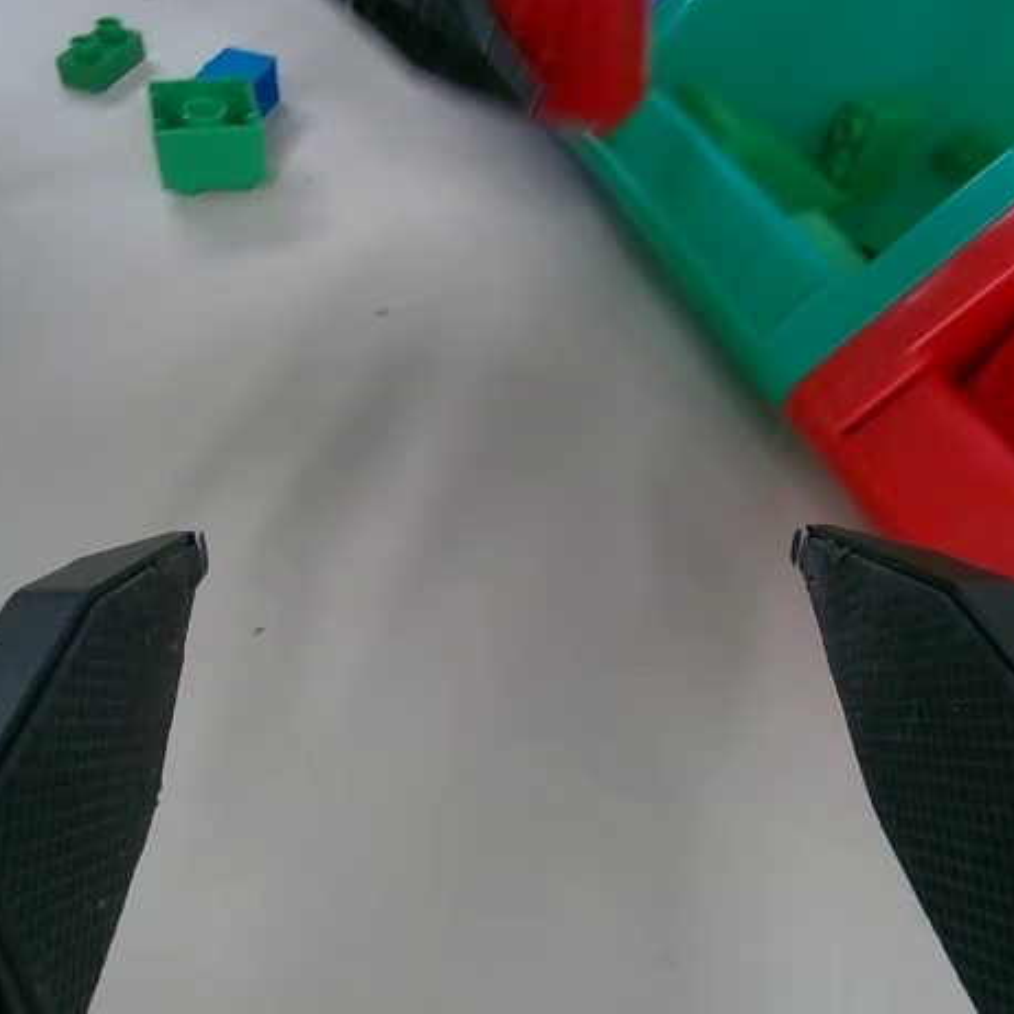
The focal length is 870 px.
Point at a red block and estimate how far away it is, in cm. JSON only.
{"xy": [990, 420], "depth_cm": 18.4}
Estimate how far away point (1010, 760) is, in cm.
6.5
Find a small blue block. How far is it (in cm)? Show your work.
Location: (253, 69)
Edges: (215, 55), (277, 92)
Span in the image = sqrt((277 - 215)**2 + (92 - 55)**2) = 72 px
Real span ~ 2.4 cm
Depth = focal length * real span / span in the image = 870 * 2.4 / 72 = 29.0 cm
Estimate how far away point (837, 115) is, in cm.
28.9
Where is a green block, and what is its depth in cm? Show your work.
Location: (209, 141)
Edges: (155, 138), (262, 130)
Span in the image = sqrt((262 - 155)**2 + (138 - 130)**2) = 107 px
Real span ~ 3.1 cm
Depth = focal length * real span / span in the image = 870 * 3.1 / 107 = 25.2 cm
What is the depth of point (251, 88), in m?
0.266
